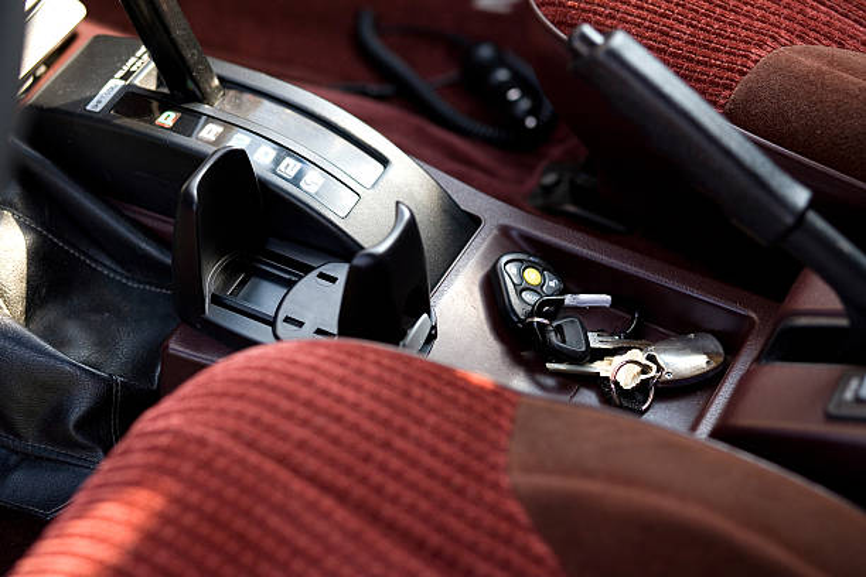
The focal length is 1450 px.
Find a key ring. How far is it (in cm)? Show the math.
Position in the image: (644, 378)
Opposite edges: (613, 400), (657, 366)
Apparent size = √((657 − 613)² + (400 − 366)²) = 56 px
Real size ≈ 2.9 cm
Depth = focal length × real size ÷ apparent size = 1450 × 2.9 ÷ 56 = 75.1 cm
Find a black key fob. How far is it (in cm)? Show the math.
Position in the image: (522, 284)
Opposite edges: (508, 320), (535, 256)
Apparent size = √((535 − 508)² + (320 − 256)²) = 69 px
Real size ≈ 3.7 cm
Depth = focal length × real size ÷ apparent size = 1450 × 3.7 ÷ 69 = 77.8 cm
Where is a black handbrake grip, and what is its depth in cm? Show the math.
Position in the image: (688, 132)
Opposite edges: (575, 30), (793, 225)
Apparent size = √((793 − 575)² + (225 − 30)²) = 292 px
Real size ≈ 12.3 cm
Depth = focal length × real size ÷ apparent size = 1450 × 12.3 ÷ 292 = 61.1 cm
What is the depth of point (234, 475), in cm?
59.5
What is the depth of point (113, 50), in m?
0.84
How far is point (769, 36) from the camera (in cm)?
78.6
